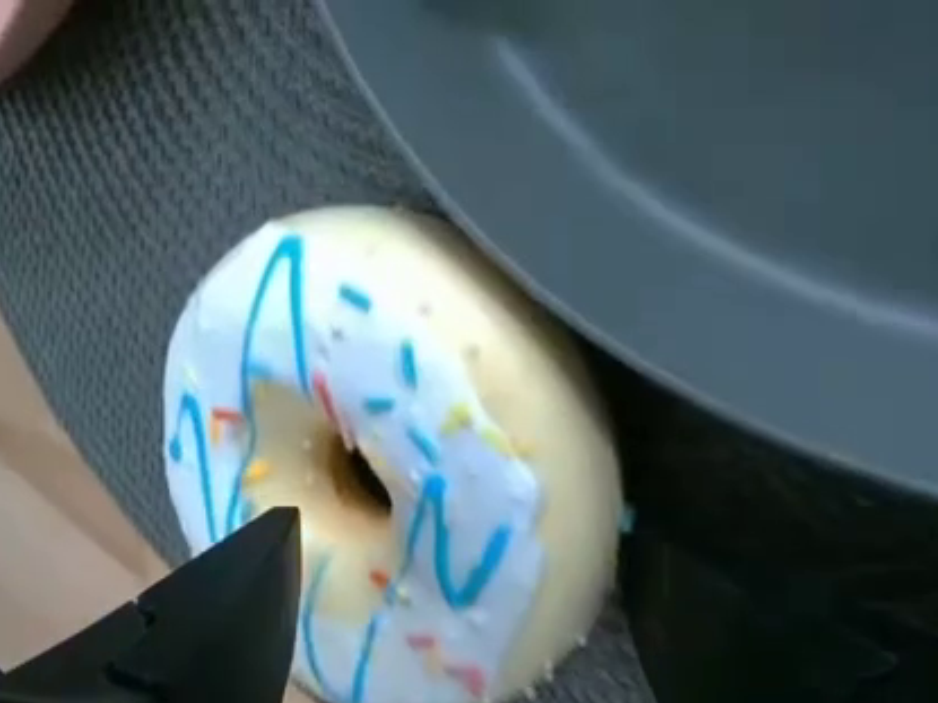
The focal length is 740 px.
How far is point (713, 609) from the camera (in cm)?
7.9
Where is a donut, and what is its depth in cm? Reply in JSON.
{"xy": [383, 405], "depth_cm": 9.9}
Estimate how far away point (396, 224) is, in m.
0.099
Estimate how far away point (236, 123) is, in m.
0.137
